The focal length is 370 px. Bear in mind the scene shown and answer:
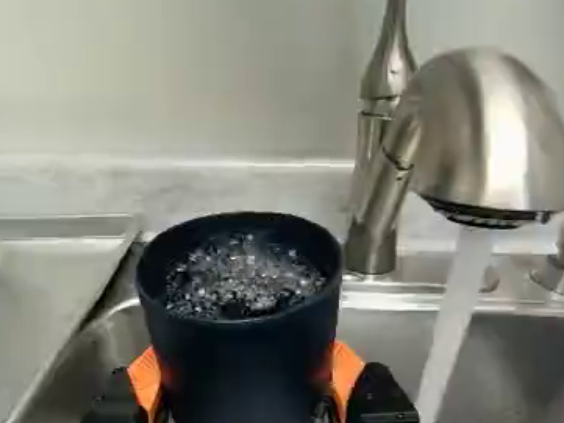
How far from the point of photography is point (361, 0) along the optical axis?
1.308 ft

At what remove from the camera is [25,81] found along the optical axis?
0.42 metres

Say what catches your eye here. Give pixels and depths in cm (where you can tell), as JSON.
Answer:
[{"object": "faucet", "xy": [500, 144], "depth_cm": 13.4}, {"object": "dark blue cup", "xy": [238, 417]}]

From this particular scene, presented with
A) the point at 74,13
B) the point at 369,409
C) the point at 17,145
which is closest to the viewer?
the point at 369,409

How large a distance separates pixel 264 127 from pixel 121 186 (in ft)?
0.61

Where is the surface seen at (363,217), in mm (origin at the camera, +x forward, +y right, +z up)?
(345, 71, -8)

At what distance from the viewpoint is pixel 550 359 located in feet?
1.16

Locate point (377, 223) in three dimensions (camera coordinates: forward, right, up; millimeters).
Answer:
(335, 81, -13)

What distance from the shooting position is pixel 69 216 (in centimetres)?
45.8

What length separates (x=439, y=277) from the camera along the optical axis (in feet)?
1.28

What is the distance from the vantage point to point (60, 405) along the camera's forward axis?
25.2 cm

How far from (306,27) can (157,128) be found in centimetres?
18.7

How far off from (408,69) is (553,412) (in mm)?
352

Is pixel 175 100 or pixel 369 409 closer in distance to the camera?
pixel 369 409

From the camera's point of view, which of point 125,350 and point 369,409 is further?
point 125,350

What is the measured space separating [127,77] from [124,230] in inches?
6.62

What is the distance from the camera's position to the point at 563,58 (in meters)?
0.42

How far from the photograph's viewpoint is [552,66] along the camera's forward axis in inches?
16.53
